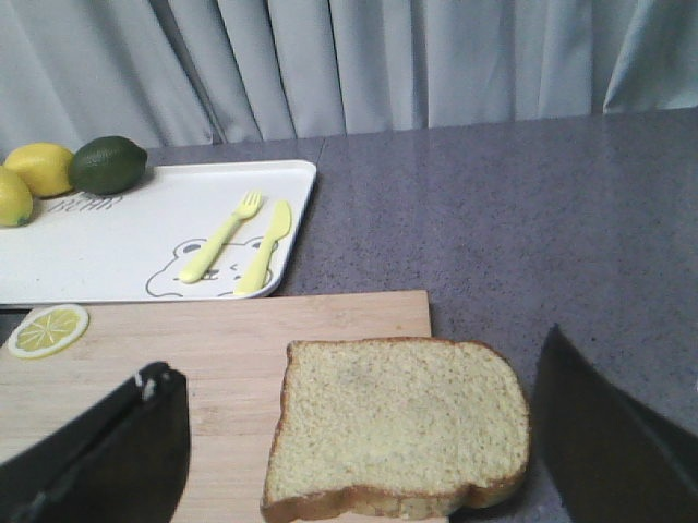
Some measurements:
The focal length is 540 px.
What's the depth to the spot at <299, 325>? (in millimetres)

399 mm

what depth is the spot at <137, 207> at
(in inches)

24.1 in

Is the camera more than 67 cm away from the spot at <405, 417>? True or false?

false

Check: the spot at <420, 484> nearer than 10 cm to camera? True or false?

false

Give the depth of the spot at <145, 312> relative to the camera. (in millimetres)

430 mm

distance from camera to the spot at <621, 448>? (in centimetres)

8.2 cm

